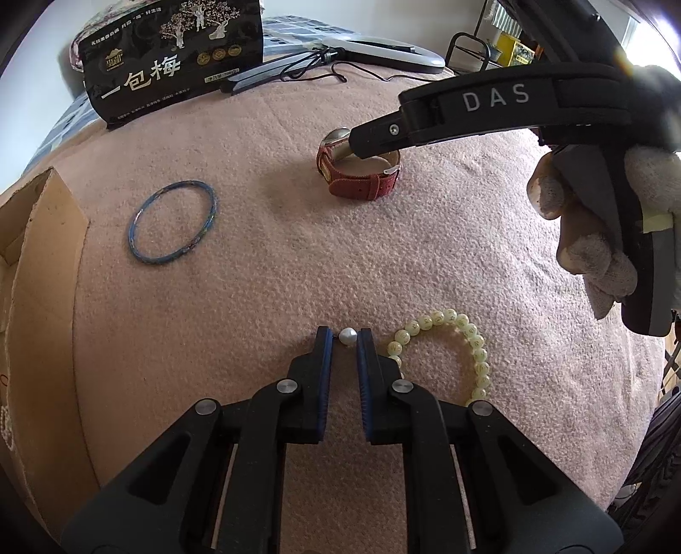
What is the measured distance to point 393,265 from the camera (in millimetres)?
146

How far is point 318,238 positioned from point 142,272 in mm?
112

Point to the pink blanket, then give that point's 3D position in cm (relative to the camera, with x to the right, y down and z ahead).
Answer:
[383,255], at (2.4, -0.8, 14.9)

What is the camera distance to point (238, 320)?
12.1cm

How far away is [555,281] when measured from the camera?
0.520 ft

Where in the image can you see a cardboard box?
(38, 264)

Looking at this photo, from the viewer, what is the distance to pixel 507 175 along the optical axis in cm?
21.5

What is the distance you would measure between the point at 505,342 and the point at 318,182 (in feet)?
0.525

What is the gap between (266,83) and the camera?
0.265 meters

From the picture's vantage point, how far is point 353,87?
0.899 ft

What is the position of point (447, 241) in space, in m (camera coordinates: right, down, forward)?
(0.068, -0.018, 0.160)

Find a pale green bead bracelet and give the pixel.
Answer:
(461, 341)

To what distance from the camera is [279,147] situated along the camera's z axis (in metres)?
0.191

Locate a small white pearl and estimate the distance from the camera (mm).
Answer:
(347,336), 121 mm

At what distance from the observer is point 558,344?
13.1 centimetres

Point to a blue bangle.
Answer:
(172, 222)

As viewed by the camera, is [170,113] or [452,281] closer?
[452,281]

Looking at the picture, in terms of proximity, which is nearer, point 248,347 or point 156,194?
point 248,347

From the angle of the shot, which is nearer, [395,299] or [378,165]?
[395,299]

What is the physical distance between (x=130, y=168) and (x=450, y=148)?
30.3cm

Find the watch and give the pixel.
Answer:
(362, 174)

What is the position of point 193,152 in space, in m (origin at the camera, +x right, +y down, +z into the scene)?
(-0.126, -0.099, 0.182)
